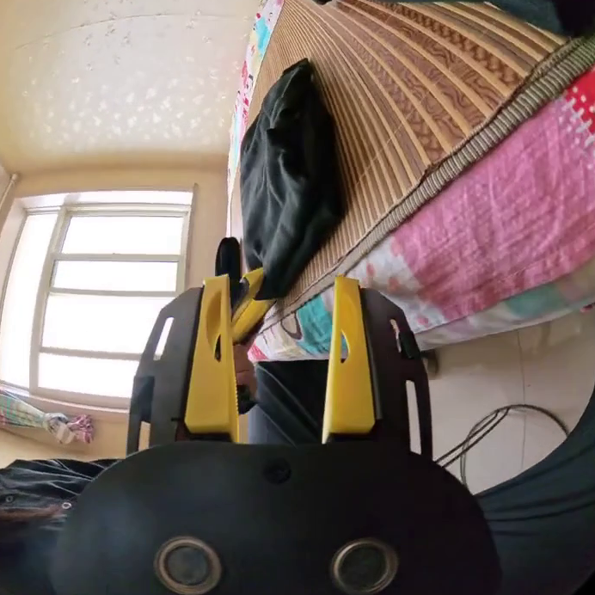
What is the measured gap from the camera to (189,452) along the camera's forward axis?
0.046 meters

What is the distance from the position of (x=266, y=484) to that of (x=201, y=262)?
168.1 centimetres

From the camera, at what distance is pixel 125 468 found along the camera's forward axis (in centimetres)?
4.0

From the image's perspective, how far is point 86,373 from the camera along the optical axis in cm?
125.8

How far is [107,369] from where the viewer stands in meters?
1.320

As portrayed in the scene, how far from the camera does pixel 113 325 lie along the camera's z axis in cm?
140.0

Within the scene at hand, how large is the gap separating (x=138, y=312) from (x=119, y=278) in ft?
1.027

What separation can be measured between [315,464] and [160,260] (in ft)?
6.176

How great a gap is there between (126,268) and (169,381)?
1912 millimetres

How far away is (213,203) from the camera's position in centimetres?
166.1

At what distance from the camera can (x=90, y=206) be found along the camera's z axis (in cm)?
144.8

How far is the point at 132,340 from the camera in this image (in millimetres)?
1425

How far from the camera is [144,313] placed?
1495 millimetres

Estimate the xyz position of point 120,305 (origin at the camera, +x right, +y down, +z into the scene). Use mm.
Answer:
(-1260, 72, 1446)

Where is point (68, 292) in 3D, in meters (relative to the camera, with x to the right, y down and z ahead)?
(-1.707, -0.014, 1.302)

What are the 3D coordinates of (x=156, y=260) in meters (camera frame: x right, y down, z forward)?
(-1.048, -0.265, 1.590)

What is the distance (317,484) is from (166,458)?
0.035 m
